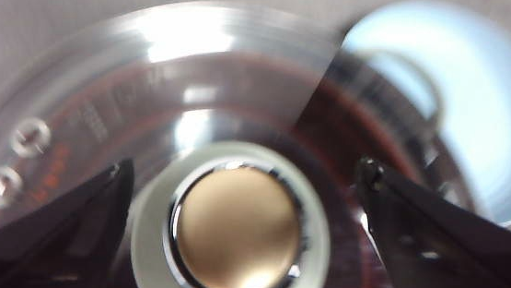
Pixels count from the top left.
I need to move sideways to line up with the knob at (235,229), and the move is 0.3 cm to the left.
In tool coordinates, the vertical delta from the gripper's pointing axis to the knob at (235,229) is 1.6 cm down.
